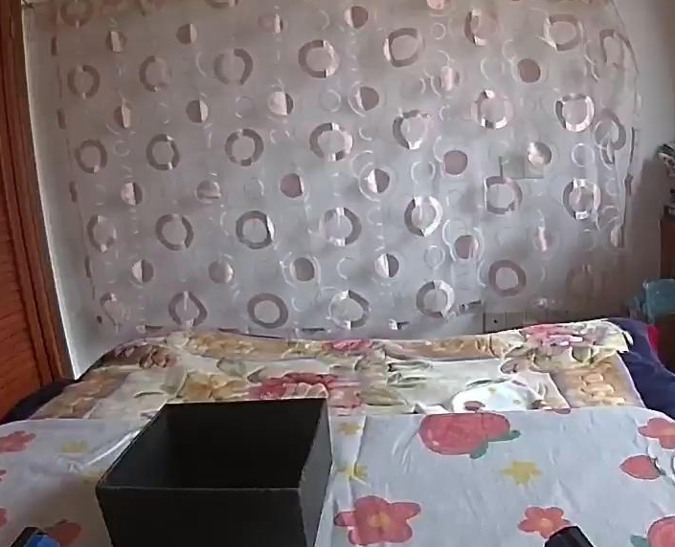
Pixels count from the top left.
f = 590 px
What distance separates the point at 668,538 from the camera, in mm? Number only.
292
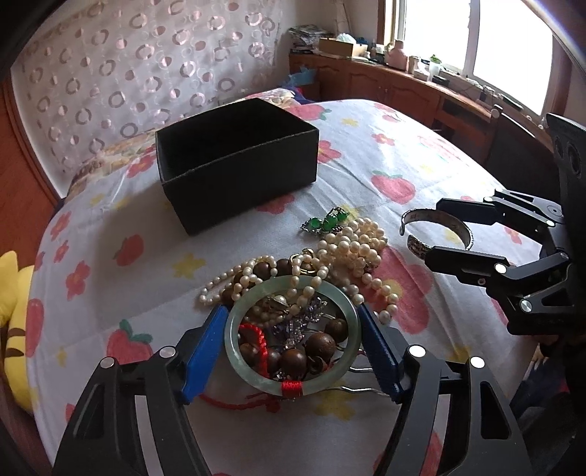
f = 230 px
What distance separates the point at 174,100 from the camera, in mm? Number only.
1395
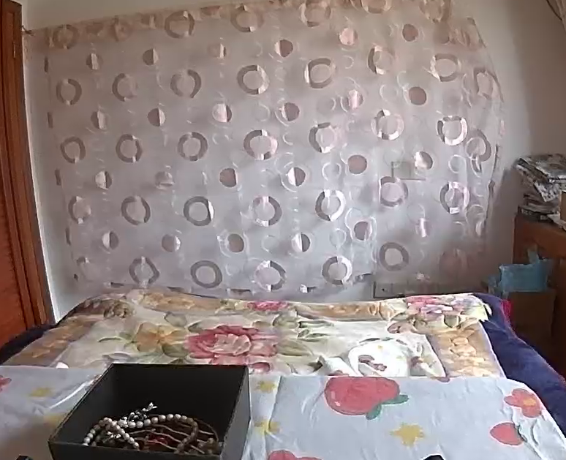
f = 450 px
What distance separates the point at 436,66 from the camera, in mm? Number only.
2015
